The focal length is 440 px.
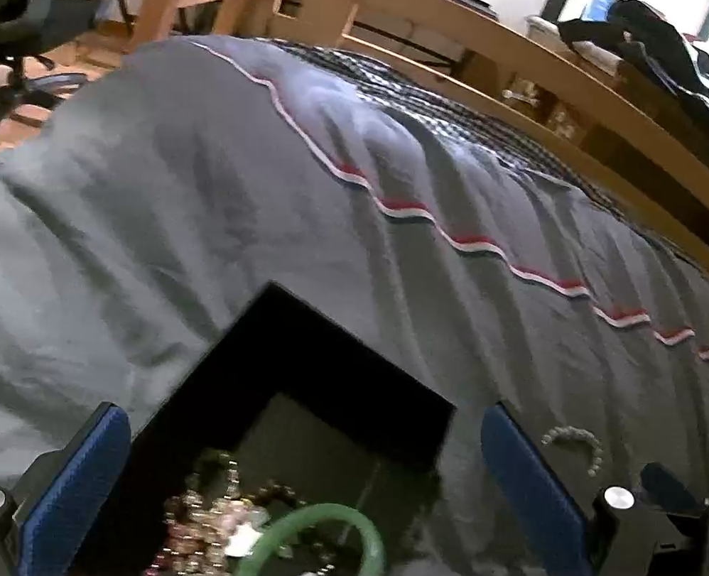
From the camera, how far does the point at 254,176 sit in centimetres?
28.1

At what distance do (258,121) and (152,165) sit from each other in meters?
0.107

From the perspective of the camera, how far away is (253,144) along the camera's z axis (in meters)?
0.288

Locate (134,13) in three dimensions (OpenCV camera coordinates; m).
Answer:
(-1.111, -1.454, 1.757)

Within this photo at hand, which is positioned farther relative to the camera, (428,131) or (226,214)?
(428,131)

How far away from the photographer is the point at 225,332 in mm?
184

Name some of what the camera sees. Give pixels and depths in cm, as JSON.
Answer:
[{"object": "black open box", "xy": [313, 376], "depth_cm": 23.5}, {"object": "grey bedspread", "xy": [207, 213], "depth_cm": 24.5}, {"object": "wooden bed rail", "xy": [548, 78], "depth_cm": 69.3}]

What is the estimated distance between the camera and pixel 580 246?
0.479 metres

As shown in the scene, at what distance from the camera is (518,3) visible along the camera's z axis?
4.971ft

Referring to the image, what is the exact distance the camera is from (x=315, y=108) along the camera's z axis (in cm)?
40.6

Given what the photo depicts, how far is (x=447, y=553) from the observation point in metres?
0.223

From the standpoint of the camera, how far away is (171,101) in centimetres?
23.4

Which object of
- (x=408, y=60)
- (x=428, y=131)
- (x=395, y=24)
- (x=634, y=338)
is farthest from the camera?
(x=395, y=24)

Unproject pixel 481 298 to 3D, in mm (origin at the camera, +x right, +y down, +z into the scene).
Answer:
(105, 9, 352)

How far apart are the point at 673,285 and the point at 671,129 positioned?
482mm

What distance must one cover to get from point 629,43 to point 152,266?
98.1 cm

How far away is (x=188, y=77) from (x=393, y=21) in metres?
1.819

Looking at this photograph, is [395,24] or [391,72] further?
[395,24]
